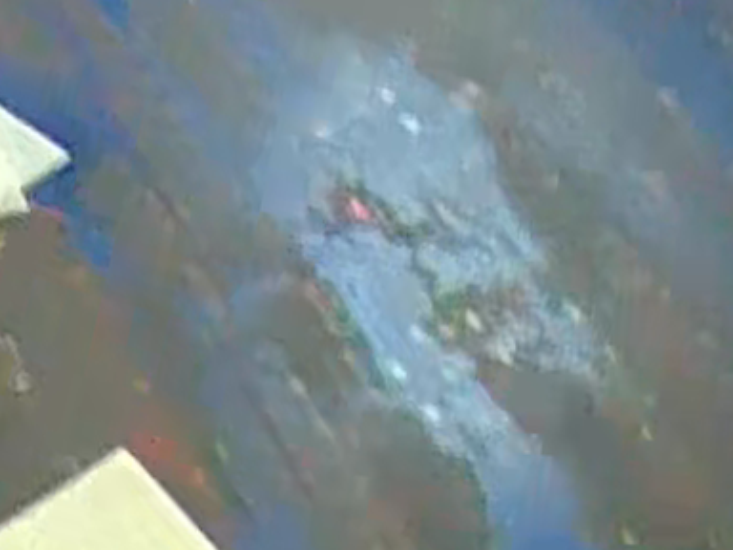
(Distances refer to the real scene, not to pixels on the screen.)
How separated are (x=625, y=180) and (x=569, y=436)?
31.4 centimetres

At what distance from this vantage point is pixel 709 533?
652 mm

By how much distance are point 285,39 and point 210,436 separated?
346mm

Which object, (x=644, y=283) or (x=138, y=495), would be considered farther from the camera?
(x=644, y=283)

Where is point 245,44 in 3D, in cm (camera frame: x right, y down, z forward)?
(-7.9, -15.0, 95.4)

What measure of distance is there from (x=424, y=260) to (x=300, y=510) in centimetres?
15.2

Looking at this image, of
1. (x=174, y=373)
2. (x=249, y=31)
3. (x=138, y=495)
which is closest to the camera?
(x=138, y=495)

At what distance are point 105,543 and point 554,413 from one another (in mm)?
214

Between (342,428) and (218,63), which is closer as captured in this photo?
(342,428)

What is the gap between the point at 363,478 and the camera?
69.2 centimetres

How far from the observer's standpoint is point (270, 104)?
990mm

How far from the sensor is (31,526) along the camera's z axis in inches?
24.95

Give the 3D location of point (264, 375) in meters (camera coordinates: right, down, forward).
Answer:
(-0.050, 0.049, 0.721)

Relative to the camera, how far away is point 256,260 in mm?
766

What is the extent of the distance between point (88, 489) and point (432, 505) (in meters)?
0.156

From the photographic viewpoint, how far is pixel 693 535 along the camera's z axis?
65.4cm

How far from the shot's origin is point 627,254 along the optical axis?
3.206 ft

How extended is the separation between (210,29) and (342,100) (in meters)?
0.106

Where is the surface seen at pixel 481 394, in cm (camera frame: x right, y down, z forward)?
(5.5, 5.6, 71.0)

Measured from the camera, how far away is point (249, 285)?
758 mm

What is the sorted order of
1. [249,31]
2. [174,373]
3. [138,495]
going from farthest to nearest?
1. [249,31]
2. [174,373]
3. [138,495]

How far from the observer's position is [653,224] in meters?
0.964

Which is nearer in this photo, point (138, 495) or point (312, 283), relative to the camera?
point (138, 495)
